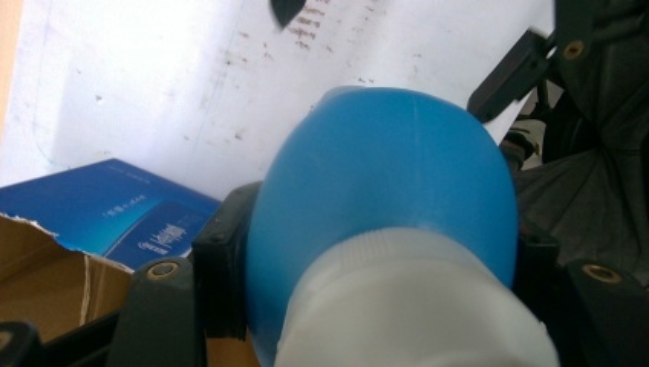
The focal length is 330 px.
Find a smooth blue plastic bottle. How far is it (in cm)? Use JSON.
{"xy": [391, 162], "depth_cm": 7.1}
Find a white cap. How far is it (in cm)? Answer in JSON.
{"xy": [400, 303], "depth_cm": 4.8}
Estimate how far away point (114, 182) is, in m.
0.324
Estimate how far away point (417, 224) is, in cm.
6.7
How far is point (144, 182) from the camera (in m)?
0.349
